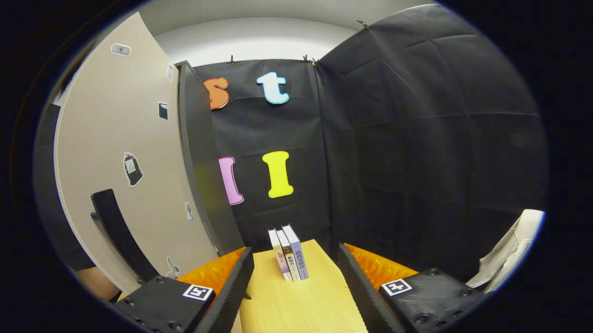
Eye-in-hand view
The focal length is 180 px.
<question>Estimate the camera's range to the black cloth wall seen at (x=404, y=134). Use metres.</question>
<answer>0.592</answer>
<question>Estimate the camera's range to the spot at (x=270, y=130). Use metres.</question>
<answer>1.035</answer>
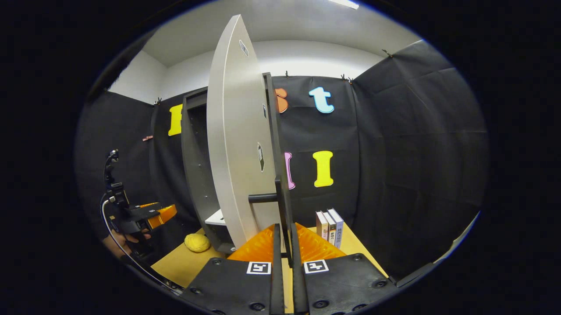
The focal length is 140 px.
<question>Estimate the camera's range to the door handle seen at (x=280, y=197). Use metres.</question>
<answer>0.113</answer>
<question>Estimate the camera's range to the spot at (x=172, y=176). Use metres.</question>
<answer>0.838</answer>
